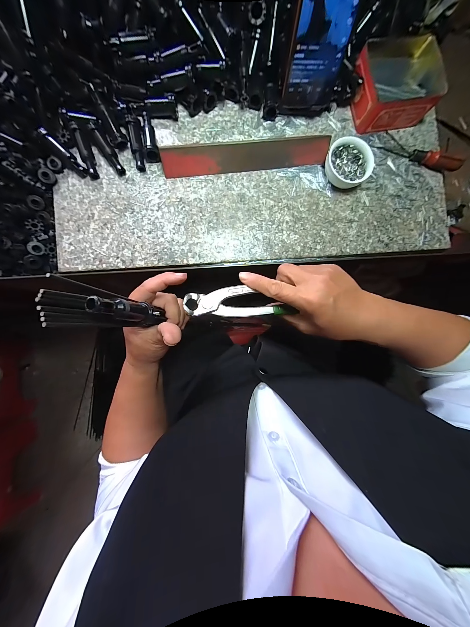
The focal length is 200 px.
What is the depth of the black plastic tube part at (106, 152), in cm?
28.5
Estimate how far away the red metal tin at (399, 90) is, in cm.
32.1
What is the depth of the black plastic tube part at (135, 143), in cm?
29.0
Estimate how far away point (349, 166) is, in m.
0.303
